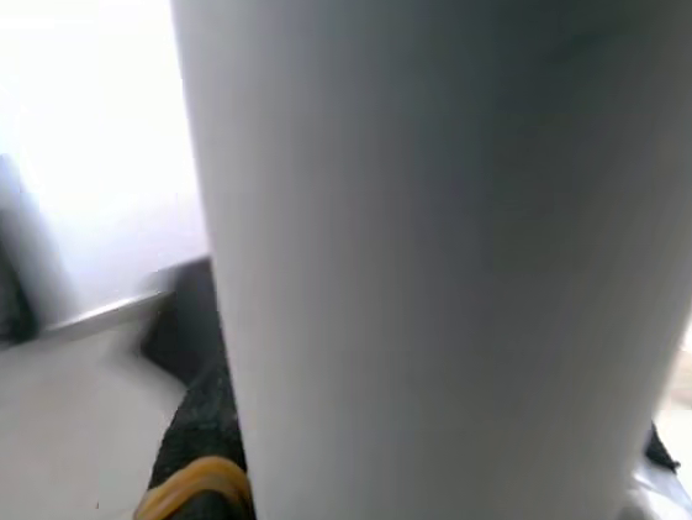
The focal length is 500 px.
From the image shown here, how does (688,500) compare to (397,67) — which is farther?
(688,500)

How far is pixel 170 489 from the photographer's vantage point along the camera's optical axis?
0.07m

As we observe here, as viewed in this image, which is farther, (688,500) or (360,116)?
(688,500)

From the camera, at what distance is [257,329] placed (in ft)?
0.19

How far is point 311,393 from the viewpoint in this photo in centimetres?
5.6

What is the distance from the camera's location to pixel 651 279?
0.164ft

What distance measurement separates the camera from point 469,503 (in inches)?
2.38

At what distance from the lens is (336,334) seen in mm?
51

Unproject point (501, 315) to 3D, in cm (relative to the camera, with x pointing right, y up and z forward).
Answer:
(1.5, -0.5, 4.8)

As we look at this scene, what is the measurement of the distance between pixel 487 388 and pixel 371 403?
1.2 cm

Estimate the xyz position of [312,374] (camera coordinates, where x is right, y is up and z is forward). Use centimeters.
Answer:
(-0.4, -1.3, 5.5)

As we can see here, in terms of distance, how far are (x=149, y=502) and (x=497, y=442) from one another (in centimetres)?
4.4

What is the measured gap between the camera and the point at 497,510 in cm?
6.2

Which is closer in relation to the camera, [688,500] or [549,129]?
[549,129]

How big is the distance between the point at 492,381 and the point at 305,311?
0.067 ft

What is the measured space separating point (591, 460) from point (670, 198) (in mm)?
33

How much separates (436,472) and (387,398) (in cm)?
1.2

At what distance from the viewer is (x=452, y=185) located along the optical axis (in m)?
0.04

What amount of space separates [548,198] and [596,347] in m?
0.02

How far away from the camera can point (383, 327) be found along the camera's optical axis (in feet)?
0.16

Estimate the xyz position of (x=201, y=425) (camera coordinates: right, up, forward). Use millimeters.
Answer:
(-20, -23, 69)
